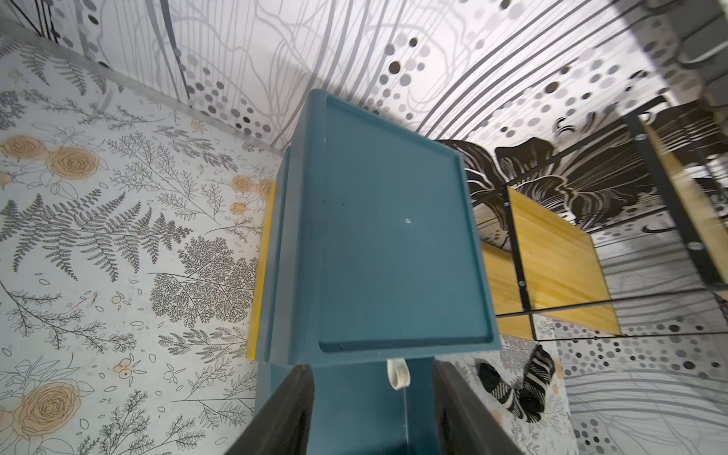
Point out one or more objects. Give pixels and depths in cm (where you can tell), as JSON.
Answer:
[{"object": "yellow strip", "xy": [258, 276]}, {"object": "drawer", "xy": [394, 236], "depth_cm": 21.7}]

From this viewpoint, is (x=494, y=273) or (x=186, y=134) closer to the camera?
(x=186, y=134)

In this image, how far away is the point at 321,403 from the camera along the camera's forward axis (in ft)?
0.905

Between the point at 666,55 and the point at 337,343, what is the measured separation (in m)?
0.478

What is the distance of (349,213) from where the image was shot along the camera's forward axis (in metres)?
0.202

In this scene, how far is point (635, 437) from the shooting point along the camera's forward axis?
0.578 m

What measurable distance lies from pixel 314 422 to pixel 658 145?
51.1 cm

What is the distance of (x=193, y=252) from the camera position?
32.7 centimetres

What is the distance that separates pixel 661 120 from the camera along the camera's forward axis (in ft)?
1.214

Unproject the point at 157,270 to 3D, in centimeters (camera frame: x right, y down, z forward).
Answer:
(-25.1, 4.6, 30.3)

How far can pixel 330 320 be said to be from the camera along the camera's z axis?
0.541 ft

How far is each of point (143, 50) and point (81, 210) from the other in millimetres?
205

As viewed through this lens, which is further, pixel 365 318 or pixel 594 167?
pixel 594 167

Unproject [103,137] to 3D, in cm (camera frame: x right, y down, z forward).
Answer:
(-33.0, -10.8, 31.6)

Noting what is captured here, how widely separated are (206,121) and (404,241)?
373 mm

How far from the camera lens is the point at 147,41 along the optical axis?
1.056ft

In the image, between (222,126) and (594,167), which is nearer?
(222,126)

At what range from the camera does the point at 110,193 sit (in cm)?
30.2
